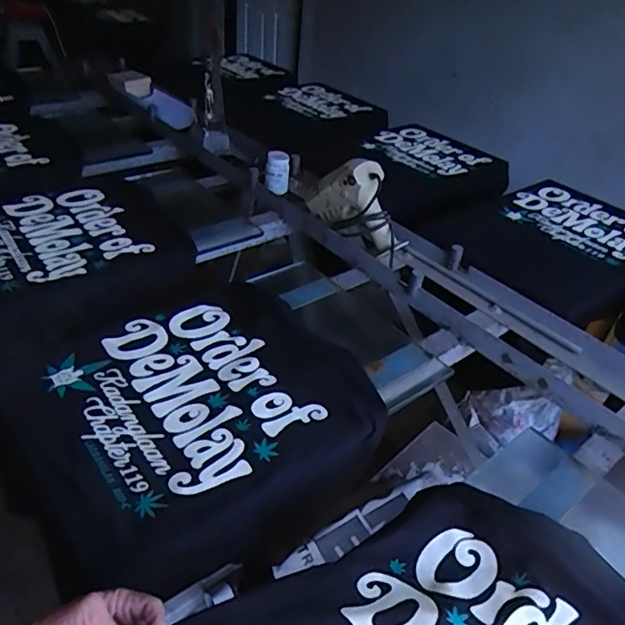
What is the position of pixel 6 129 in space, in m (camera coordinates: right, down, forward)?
(-0.956, -0.570, 1.675)

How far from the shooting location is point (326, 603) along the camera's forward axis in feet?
1.78

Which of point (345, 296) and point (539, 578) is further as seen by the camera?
point (345, 296)

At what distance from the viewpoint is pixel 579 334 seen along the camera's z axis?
0.99 meters

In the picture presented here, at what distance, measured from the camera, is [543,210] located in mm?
1534

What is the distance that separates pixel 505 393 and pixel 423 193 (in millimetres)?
670

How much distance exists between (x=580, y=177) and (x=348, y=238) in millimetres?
1679

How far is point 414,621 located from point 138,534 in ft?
1.06

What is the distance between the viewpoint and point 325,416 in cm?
80.2

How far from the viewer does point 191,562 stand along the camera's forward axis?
63.8 centimetres

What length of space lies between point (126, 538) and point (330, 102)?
6.922 feet

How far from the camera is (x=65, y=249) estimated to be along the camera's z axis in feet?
3.71

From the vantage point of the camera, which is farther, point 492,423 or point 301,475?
point 492,423

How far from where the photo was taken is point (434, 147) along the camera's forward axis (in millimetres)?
1923

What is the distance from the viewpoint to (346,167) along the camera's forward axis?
1192 mm

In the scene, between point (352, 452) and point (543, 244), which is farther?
point (543, 244)

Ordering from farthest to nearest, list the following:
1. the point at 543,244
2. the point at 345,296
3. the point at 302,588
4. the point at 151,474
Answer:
the point at 543,244, the point at 345,296, the point at 151,474, the point at 302,588

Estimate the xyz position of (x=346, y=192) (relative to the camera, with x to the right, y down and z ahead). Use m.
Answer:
(0.078, -0.272, 1.215)

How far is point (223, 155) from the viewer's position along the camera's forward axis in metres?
1.79

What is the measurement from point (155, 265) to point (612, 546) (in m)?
0.98

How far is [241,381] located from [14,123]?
4.625ft

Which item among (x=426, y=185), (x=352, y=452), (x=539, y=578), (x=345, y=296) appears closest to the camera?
(x=539, y=578)

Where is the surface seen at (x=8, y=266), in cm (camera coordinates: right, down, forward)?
(-60.5, -9.1, 106.9)
